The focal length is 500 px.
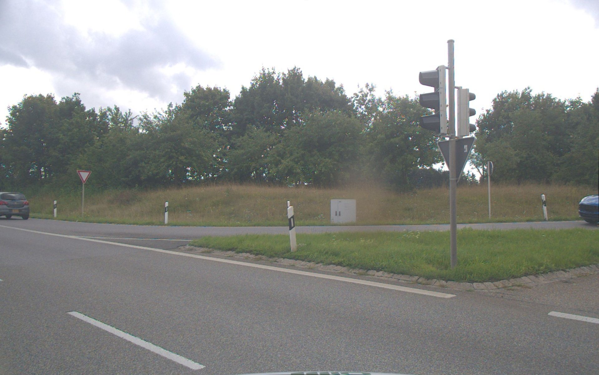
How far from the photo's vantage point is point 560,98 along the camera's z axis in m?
51.0

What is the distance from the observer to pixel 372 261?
938 cm

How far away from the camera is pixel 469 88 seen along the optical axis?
29.2 feet

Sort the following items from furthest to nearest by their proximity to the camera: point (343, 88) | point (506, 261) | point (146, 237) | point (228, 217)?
point (343, 88) > point (228, 217) > point (146, 237) > point (506, 261)

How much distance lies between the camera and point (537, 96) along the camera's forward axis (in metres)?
49.6

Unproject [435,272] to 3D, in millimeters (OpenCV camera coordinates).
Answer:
(2145, 1375, 8250)

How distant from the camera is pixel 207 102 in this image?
171 feet

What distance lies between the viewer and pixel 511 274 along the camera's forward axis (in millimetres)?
8136

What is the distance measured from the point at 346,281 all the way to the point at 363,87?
46612 mm

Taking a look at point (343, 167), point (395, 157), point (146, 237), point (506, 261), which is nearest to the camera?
point (506, 261)

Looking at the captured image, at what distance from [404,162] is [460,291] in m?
23.7

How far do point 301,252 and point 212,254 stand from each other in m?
2.49

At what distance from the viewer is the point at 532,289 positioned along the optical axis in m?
7.55

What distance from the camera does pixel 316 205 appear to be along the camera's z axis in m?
28.6

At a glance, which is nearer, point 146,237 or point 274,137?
point 146,237

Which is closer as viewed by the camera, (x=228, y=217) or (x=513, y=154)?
(x=228, y=217)

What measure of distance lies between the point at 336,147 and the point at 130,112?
2931 centimetres

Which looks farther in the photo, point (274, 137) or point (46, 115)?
point (46, 115)

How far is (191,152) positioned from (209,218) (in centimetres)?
1393

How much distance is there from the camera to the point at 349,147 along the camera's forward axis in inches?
1468

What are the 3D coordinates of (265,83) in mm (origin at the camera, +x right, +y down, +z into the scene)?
(-4114, -10004, 52668)

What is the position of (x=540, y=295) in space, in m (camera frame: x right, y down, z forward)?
(3.34, 1.50, 7.13)

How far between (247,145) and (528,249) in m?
35.9
